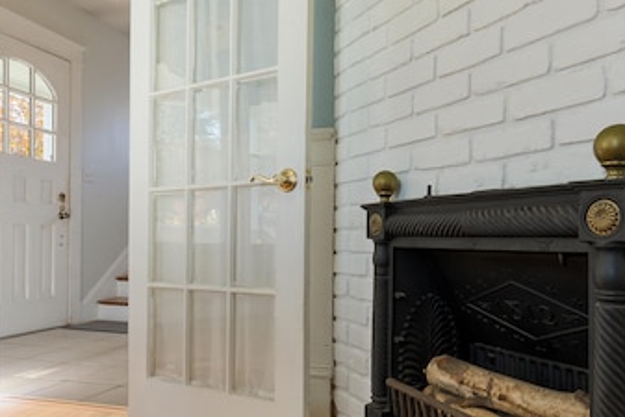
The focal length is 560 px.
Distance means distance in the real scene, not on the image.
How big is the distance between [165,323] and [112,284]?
10.5 ft

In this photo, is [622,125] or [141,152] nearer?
[622,125]

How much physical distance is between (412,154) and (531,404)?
0.70 meters

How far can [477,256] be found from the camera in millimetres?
1256

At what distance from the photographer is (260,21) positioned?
6.40ft

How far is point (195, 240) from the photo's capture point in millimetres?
2035

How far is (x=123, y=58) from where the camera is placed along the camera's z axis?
212 inches

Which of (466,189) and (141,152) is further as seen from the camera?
(141,152)

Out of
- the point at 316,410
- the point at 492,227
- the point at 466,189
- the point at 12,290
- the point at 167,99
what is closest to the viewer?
the point at 492,227

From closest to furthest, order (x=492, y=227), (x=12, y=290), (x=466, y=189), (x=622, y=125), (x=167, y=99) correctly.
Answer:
(x=622, y=125) < (x=492, y=227) < (x=466, y=189) < (x=167, y=99) < (x=12, y=290)

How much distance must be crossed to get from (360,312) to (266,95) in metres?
0.79

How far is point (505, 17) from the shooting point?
1171mm

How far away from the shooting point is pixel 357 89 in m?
1.79

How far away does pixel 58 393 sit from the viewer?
8.55 ft

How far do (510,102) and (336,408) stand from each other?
1132 mm

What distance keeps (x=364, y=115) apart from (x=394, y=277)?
1.81ft

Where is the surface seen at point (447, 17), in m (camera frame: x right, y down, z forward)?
(0.32, -0.45, 1.36)

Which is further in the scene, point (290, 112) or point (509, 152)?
point (290, 112)

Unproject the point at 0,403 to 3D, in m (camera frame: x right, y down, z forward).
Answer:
(-1.40, 0.88, 2.48)

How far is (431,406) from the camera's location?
4.02 feet

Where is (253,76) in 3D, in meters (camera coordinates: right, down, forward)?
(-0.20, -0.44, 1.93)

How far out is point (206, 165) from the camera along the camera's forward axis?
79.9 inches

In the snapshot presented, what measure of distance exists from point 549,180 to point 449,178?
1.02ft
